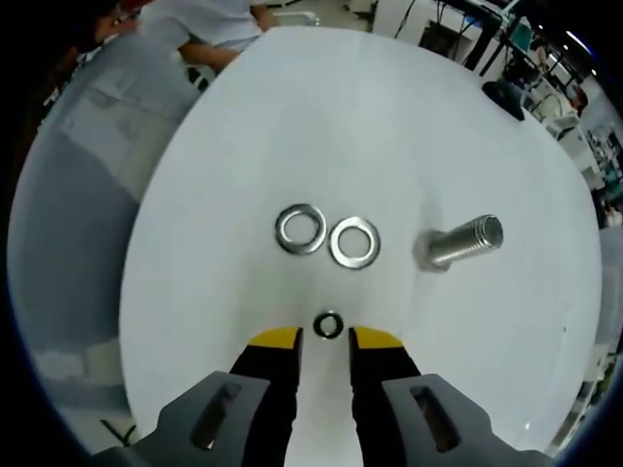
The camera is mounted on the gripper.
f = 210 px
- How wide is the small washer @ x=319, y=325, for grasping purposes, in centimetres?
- approximately 1.9 cm
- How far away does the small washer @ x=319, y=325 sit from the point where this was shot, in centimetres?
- approximately 12.4 cm
